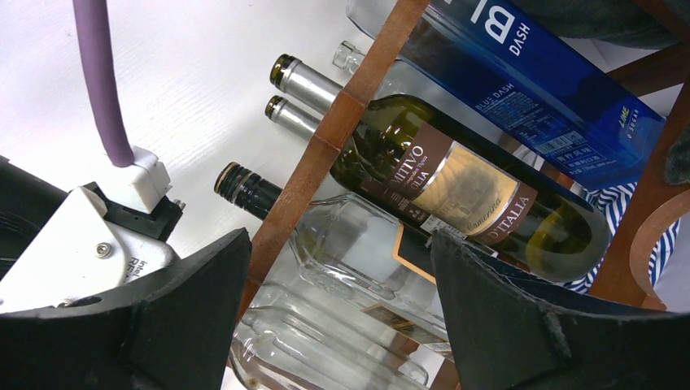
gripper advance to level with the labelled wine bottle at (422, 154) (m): 0.107
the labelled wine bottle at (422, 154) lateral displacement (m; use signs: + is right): 0.060
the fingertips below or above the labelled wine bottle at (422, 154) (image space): below
